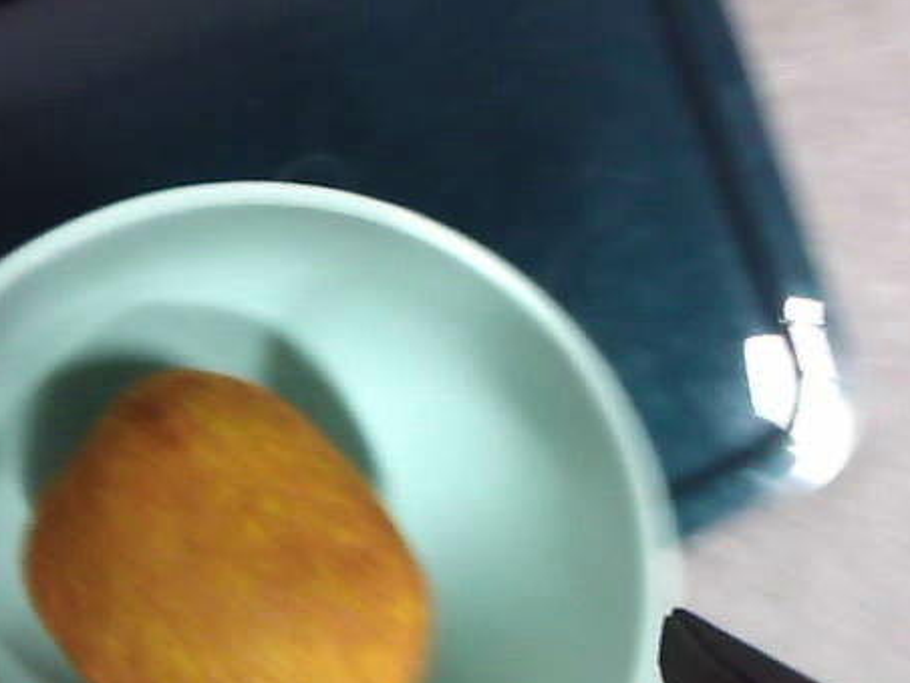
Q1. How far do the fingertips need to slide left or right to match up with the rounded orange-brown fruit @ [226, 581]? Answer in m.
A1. left 0.016 metres

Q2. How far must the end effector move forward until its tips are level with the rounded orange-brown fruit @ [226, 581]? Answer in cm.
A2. 1.8 centimetres

